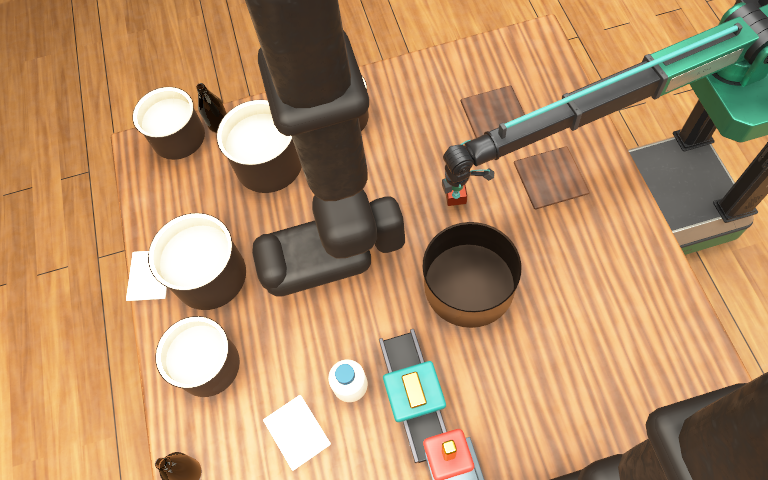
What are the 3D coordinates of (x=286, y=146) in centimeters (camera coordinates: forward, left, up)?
(195.7, 28.7, 27.5)

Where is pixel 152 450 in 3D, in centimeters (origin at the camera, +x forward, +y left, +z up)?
(178.7, 62.1, -56.5)

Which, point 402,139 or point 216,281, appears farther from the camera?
point 402,139

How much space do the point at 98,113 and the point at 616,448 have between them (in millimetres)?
2895

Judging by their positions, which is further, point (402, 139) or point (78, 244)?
point (78, 244)

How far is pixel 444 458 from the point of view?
1.300 metres

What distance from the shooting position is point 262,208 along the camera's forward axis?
208.5 cm

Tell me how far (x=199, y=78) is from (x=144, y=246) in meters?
1.635

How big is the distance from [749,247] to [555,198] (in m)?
1.325

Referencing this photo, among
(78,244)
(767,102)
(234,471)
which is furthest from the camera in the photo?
(78,244)

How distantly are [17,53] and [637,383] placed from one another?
138.15 inches

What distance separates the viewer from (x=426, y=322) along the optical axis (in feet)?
6.191

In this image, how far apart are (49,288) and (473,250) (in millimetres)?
2036

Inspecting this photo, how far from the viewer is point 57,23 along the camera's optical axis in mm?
3673

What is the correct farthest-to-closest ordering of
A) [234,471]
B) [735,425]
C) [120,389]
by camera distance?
[120,389], [234,471], [735,425]

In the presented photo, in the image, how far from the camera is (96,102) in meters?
3.414

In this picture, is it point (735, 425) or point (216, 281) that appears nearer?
point (735, 425)

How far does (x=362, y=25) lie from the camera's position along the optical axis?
3512 millimetres

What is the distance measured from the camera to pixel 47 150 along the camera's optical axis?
10.842 ft

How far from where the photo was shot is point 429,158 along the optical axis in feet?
6.957

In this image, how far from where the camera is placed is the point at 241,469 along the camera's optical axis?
5.739 ft

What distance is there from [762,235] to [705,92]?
1.116 meters

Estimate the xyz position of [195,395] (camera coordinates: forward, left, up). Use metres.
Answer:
(1.824, 0.516, -0.426)
